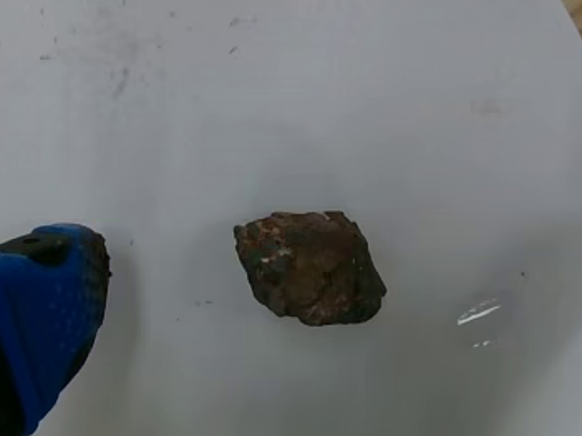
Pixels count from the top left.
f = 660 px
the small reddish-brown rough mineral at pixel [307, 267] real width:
2.2 cm
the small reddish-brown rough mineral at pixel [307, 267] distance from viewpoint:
10.5 cm
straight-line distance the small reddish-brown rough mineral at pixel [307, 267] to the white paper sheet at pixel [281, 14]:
4.2 cm
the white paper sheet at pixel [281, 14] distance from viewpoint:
10.7 cm
